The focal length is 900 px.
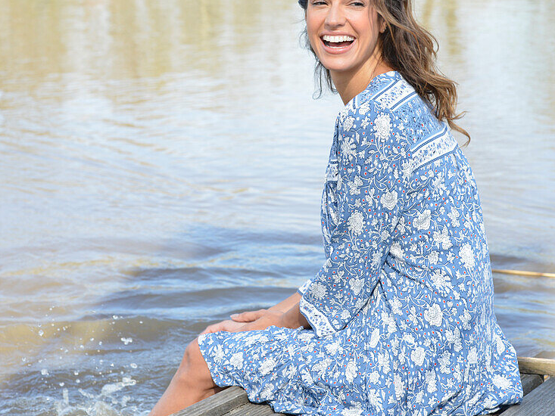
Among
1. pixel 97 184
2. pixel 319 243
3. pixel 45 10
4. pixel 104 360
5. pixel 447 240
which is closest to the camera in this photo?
pixel 447 240

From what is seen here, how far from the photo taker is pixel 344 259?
99.6 inches

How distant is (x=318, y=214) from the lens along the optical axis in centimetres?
626

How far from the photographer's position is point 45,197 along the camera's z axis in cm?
653

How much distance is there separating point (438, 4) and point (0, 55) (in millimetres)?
7176

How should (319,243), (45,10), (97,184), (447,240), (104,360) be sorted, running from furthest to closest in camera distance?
(45,10) → (97,184) → (319,243) → (104,360) → (447,240)

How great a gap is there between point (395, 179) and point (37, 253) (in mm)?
3605

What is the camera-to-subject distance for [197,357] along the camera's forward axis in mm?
2790

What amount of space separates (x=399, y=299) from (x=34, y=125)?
646 cm

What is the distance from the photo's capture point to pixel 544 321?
4794 millimetres

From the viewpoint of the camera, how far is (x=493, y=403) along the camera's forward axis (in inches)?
103

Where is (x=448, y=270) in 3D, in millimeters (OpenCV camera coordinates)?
(471, 172, 2508)

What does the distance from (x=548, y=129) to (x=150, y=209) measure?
3.89 m

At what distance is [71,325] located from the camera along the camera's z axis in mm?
4704

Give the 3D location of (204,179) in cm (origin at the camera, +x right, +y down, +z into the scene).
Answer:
(-57, -22, 701)

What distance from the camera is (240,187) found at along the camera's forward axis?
268 inches

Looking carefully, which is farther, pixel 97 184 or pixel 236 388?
pixel 97 184

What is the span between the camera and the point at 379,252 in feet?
8.19

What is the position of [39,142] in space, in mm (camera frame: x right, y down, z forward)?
(-2092, -576, 7831)

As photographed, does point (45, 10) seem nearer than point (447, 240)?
No

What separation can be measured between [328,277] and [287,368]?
0.96 feet

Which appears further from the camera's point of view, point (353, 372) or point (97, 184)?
point (97, 184)

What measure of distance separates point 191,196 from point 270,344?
4.02 metres
